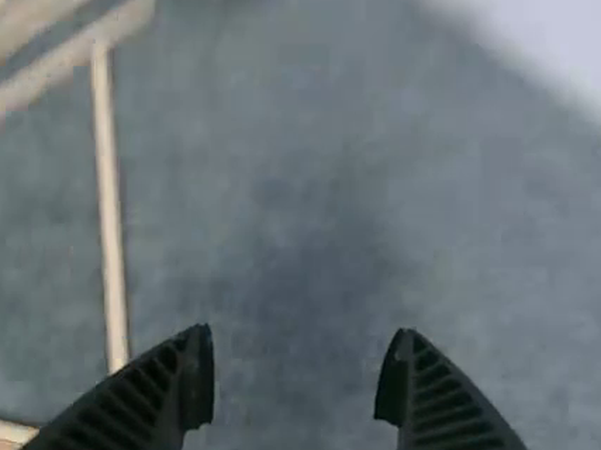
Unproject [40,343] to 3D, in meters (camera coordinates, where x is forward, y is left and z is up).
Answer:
(0.202, 0.085, -0.039)

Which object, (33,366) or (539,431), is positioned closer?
(33,366)

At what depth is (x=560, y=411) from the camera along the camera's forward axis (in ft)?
1.055

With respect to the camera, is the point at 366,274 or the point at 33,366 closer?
the point at 33,366

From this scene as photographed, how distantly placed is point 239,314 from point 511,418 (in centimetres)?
14.9

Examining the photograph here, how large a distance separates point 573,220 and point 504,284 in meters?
0.062

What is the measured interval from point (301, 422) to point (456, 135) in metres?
0.154

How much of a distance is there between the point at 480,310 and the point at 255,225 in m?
0.121

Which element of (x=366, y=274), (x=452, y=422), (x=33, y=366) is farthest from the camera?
(x=366, y=274)

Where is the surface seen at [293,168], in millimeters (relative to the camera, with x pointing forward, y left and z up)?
(262, 3, 23)

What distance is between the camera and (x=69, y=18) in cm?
22.4

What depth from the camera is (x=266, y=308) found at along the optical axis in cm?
24.7

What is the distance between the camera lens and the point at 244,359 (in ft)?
0.784

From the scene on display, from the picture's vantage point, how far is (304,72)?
272 mm

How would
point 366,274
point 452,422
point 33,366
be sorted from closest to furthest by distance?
point 452,422, point 33,366, point 366,274

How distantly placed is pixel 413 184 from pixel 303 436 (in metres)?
0.121

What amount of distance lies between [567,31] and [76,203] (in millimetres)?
255

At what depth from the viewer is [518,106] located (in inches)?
13.23

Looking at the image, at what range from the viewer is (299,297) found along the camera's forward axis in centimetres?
25.5

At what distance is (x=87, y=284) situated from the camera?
8.36 inches

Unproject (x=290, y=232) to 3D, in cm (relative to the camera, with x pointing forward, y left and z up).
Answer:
(25.7, 0.4, -0.3)

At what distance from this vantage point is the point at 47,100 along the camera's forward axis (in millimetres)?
215

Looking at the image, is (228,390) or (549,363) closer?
(228,390)
